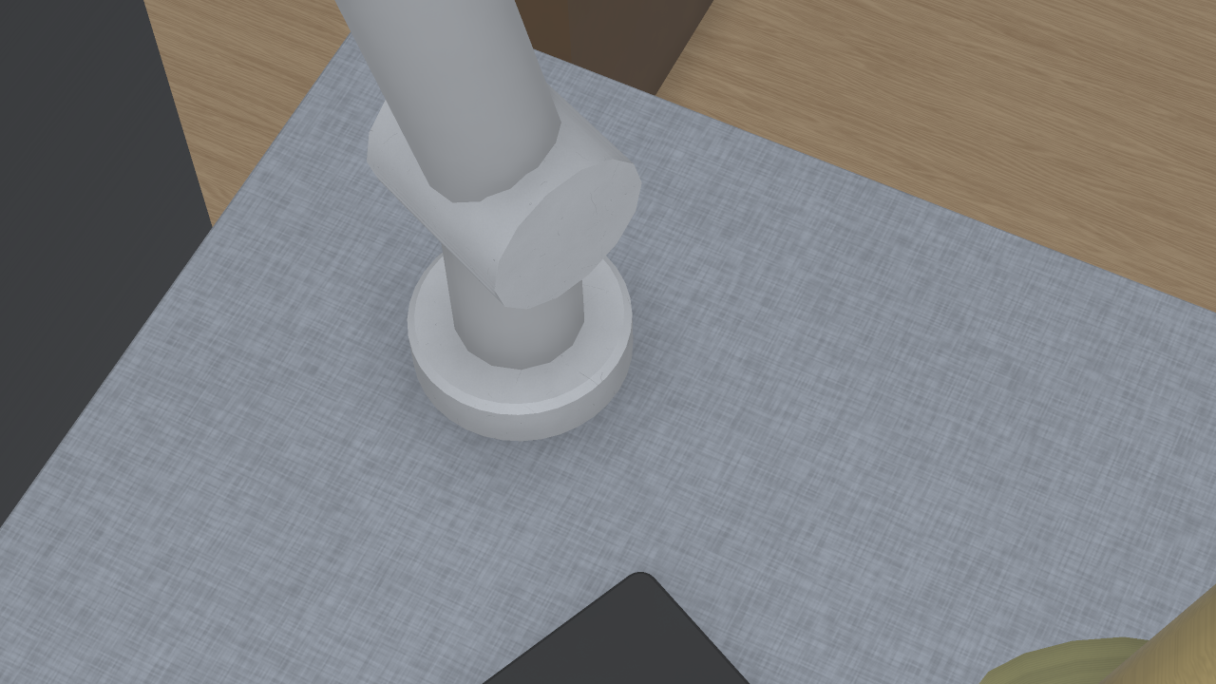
For this image, determine the depth of the point at (809, 516).
a. 4562 mm
b. 1174 mm
c. 1846 mm
d. 2902 mm
b. 1174 mm

How far is the point at (595, 614) to the point at (564, 139)?
a. 113 mm
b. 237 mm
c. 163 mm
b. 237 mm

Could you check which is nearer to the camera, the point at (564, 139) or the point at (627, 249)?
a. the point at (627, 249)
b. the point at (564, 139)
b. the point at (564, 139)

Camera distance of the point at (482, 418)?
a. 571 mm
b. 1182 mm
b. 1182 mm

